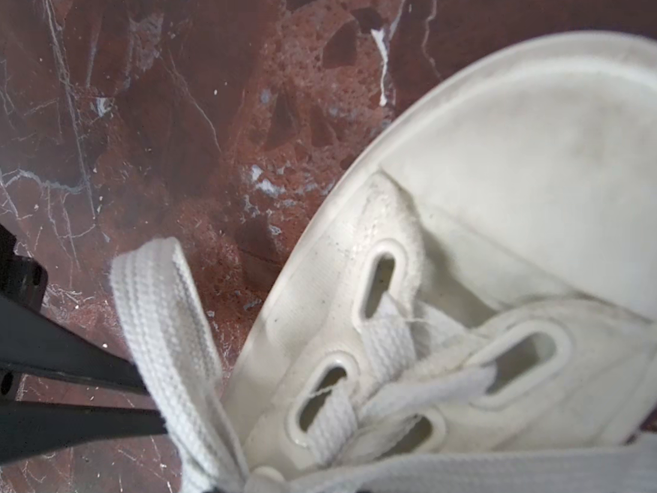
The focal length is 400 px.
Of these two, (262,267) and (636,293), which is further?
(262,267)

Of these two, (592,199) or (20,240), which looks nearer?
(592,199)

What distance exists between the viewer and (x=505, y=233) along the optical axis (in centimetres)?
9.5

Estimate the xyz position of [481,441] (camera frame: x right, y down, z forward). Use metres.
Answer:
(0.034, 0.042, 0.093)

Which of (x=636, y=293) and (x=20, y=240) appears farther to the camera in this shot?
(x=20, y=240)

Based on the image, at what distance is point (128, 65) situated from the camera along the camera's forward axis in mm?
210

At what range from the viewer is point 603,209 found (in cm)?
8.9

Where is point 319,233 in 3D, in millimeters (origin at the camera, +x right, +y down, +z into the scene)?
(-4, -3, 121)

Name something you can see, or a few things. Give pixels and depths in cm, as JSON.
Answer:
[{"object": "knot", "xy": [260, 486], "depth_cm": 8.8}]

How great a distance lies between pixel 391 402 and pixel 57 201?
23.2cm

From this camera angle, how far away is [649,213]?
0.289 feet

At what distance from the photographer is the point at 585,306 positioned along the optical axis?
0.294 ft

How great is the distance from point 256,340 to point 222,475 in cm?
3.7

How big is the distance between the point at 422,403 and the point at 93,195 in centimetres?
20.8

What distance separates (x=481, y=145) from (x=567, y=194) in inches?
0.78

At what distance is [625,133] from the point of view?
0.09 meters

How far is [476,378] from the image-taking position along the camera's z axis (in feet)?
0.30

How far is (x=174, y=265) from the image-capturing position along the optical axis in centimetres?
10.4
